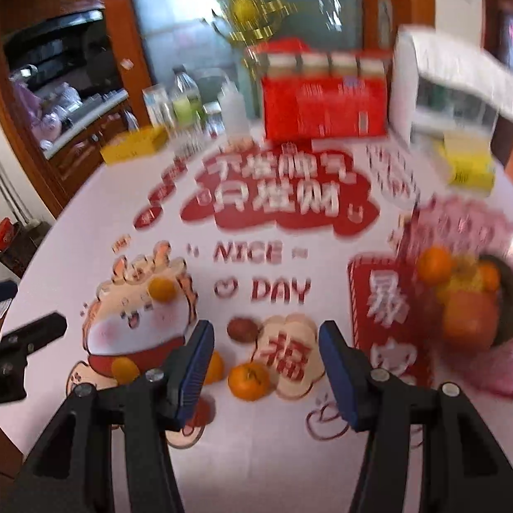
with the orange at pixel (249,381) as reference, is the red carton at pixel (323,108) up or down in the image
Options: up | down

up

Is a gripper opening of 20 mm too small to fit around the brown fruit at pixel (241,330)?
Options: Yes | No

Yes

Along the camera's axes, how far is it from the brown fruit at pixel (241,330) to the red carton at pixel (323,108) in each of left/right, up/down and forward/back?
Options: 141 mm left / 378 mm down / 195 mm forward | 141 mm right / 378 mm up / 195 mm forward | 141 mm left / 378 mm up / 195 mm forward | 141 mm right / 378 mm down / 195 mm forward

141 mm right / 378 mm up / 195 mm forward

